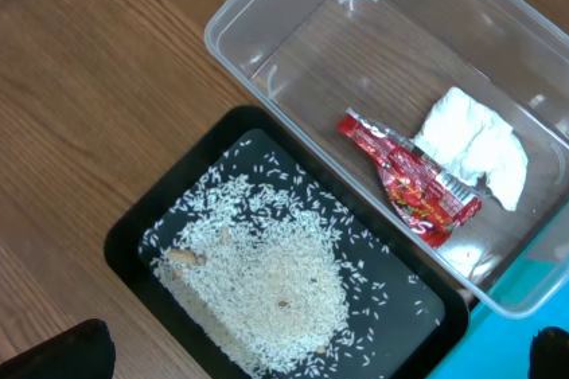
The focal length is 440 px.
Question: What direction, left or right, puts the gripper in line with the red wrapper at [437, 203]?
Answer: right

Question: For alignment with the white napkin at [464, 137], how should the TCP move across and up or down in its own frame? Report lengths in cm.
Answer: 11.9 cm right, 5.0 cm down

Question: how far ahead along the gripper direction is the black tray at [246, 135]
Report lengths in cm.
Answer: around 33.0 cm

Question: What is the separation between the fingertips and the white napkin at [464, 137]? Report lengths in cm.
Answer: around 31.2 cm

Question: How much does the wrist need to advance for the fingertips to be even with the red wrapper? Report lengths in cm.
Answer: around 25.0 cm

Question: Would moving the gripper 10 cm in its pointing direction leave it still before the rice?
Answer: yes

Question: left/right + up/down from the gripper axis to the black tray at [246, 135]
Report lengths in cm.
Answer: 7.5 cm left, 6.4 cm down

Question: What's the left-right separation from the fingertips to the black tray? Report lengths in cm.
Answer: 7.5 cm left

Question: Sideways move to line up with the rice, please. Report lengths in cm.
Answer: 5.7 cm left

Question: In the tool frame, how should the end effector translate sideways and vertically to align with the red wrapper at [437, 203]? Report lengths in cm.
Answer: 9.4 cm right, 9.6 cm down

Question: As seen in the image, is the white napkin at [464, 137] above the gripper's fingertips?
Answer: yes

